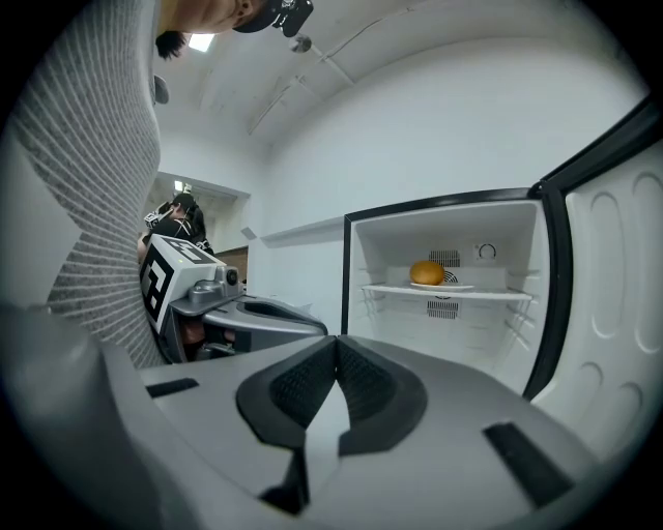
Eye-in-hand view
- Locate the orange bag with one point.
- Orange bag not visible
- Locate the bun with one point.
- (427,272)
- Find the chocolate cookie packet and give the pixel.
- Not in this picture
